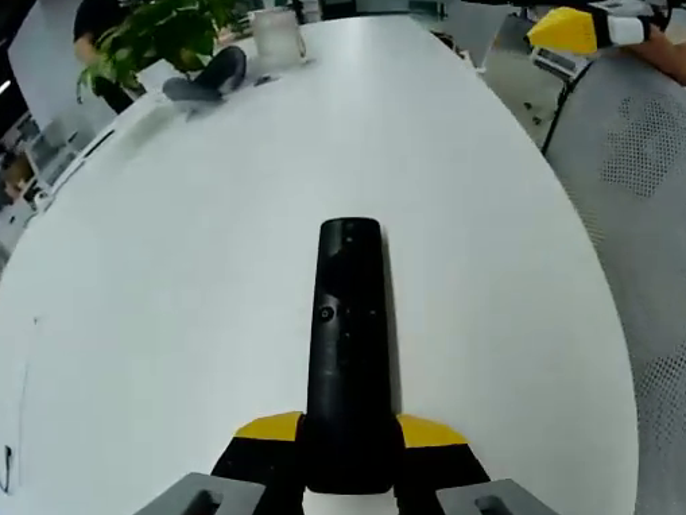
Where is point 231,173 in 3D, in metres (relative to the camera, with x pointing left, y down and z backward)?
(0.112, -0.085, -0.263)

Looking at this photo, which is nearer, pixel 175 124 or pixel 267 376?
pixel 267 376

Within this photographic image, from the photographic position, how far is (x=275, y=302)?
0.17 m

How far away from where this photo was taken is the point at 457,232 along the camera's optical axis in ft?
0.59

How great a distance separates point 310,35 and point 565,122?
84.3cm

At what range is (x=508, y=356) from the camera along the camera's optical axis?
12.6 centimetres

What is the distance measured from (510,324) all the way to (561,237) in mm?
87

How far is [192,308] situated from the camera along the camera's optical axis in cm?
17.6

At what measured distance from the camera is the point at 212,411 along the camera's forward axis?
0.13 m

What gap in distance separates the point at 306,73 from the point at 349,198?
0.36m

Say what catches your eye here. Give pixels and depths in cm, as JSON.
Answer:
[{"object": "black remote", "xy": [347, 330], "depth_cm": 12.0}, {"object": "white table", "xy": [177, 277], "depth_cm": 19.4}]

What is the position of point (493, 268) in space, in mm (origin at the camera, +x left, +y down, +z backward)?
(-93, 6, -158)

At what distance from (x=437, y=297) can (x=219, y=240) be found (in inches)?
6.45

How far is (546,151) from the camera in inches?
8.47

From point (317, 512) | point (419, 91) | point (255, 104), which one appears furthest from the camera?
point (255, 104)

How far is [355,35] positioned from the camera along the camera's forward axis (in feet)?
2.03

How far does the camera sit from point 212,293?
18.1 cm

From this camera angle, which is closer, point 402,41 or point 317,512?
point 317,512
